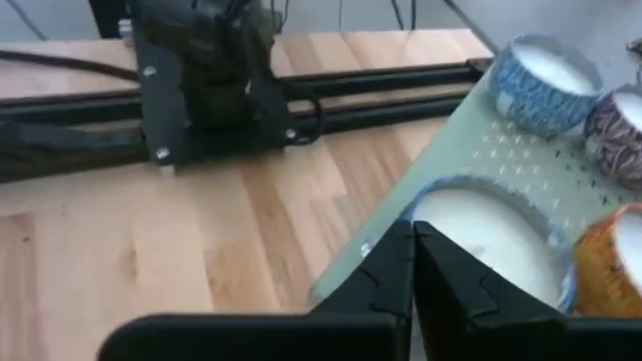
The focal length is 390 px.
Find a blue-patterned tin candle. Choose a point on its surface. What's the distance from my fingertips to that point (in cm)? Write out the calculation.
Where the fingertips would meet: pixel (414, 236), depth ≈ 10.9 cm
Blue-patterned tin candle: pixel (546, 84), depth ≈ 19.8 cm
Ahead = object depth - fingertip depth = 19.8 - 10.9 = 8.9 cm
Right of the fingertips ≈ 7.7 cm
Down from the fingertips ≈ -6.2 cm
Total distance = √(ahead² + right² + down²) = √(8.9² + 7.7² + (-6.2)²) = 13.3 cm
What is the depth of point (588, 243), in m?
0.15
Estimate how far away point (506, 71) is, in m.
0.21
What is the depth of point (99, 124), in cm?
33.6
